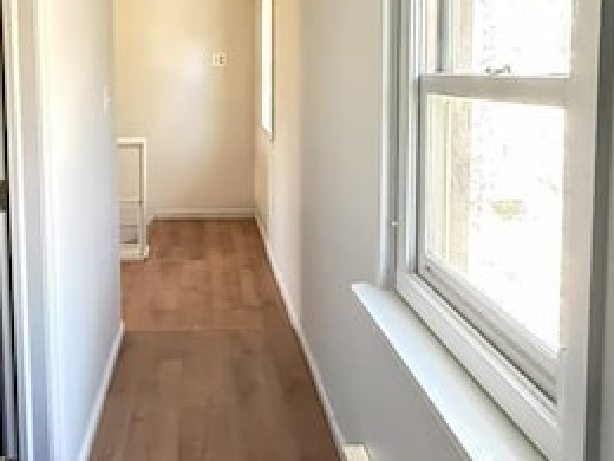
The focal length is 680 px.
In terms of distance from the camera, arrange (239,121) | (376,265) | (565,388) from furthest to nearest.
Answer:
(239,121) → (376,265) → (565,388)

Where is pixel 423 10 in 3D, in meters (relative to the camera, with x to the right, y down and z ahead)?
(0.29, -0.56, 1.69)

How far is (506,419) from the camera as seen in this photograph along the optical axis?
4.24ft

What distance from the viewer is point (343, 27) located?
2262mm

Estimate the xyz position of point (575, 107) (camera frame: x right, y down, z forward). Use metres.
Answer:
(0.34, -0.17, 0.91)

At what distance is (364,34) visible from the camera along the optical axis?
6.52 ft

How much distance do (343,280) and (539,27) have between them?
1.39m

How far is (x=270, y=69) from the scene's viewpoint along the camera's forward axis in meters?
4.62

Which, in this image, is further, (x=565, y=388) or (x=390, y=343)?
(x=390, y=343)

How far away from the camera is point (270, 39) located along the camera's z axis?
15.0 ft

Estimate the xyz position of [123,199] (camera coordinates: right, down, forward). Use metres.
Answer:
(-1.47, -0.26, 5.26)

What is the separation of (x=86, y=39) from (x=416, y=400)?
1.61m

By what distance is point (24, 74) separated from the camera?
1.64 m

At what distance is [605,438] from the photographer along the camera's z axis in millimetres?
935

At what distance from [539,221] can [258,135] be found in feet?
15.2

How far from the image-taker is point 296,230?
3639 millimetres

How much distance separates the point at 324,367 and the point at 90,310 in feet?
3.17

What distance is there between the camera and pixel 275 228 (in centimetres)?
464

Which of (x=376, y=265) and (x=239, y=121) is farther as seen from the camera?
(x=239, y=121)

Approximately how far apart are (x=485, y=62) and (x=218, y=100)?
4.69 meters

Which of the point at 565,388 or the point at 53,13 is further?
the point at 53,13

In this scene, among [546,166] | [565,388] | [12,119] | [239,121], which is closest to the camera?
[565,388]

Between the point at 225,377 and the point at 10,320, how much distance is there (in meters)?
1.48
